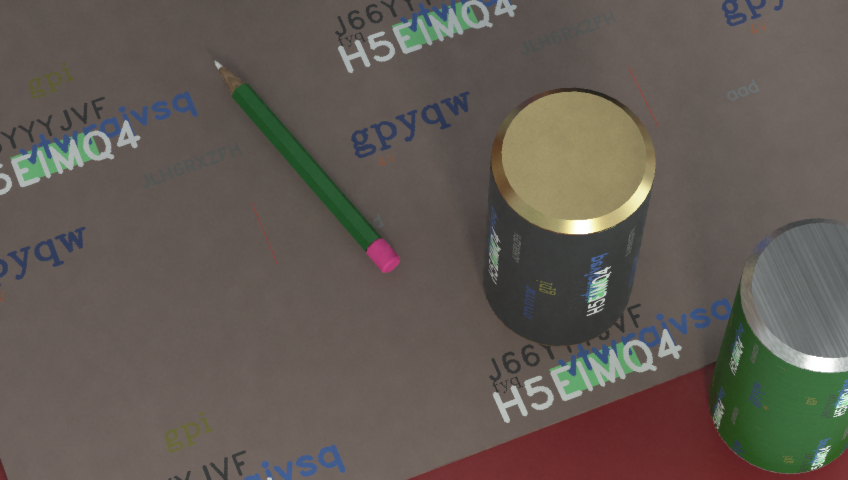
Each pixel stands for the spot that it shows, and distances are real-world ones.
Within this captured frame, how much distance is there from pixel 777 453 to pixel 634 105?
18.8 cm

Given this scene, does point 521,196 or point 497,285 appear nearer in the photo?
point 521,196

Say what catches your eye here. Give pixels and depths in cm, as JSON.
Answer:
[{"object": "can", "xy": [566, 215], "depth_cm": 102.7}]

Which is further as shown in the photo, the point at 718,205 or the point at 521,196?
the point at 718,205

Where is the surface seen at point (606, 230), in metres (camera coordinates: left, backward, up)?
(-0.072, -1.030, 0.004)

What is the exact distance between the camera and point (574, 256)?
3.434ft

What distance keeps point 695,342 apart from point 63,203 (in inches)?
11.33

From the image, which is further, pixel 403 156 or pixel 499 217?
pixel 403 156

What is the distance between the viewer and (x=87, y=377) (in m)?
1.127

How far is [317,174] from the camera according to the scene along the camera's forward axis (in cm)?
115.9

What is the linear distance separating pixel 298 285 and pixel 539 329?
0.363 ft

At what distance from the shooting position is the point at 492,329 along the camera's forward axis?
1138 mm

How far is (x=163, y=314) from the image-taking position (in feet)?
3.739

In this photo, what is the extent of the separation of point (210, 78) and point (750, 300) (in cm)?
30.3

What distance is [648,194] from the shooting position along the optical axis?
103.8 centimetres

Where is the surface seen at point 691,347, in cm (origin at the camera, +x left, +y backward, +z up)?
(-11.7, -113.6, -4.7)

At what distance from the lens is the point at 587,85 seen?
1191 mm

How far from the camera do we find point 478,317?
114.1 cm
